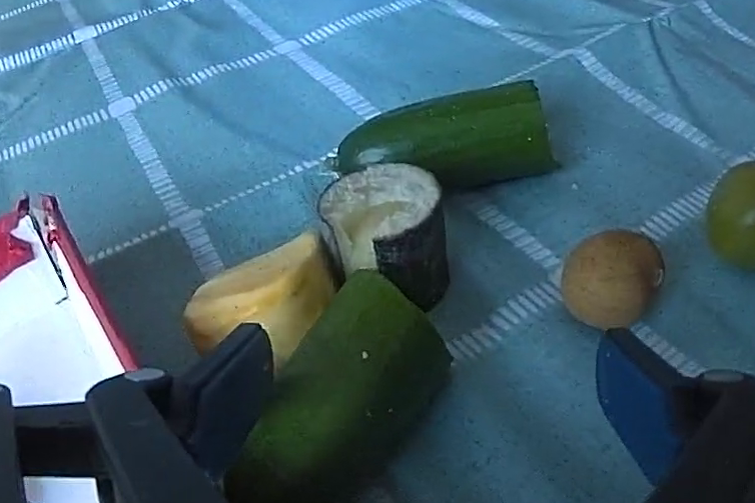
width of the small tan oval fruit near column 612, row 272, in meters? Roughly is fine. Digits only.
0.03
depth of the small tan oval fruit near column 612, row 272
Give it in meters. Roughly is fine. Digits only.
0.20
Camera-to-yellow chunk near column 278, row 290 range, in meters? Roughly is fine. Digits only.
0.19
